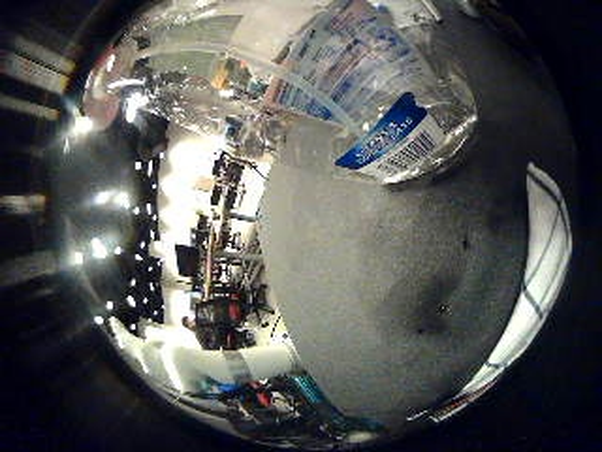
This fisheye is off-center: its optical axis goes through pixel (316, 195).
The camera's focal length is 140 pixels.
Q: Which is the more faraway one, pixel (401, 245) or pixel (237, 234)?
A. pixel (237, 234) B. pixel (401, 245)
A: A
Q: Which is the more faraway one, pixel (356, 274) or pixel (239, 228)?
A. pixel (356, 274) B. pixel (239, 228)
A: B
Q: Which is the more faraway one, pixel (288, 283) or pixel (232, 194)?
A. pixel (232, 194) B. pixel (288, 283)
A: A
Q: Give me the depth of pixel (360, 147).
A. 13 cm B. 2 cm C. 7 cm D. 4 cm
A: C
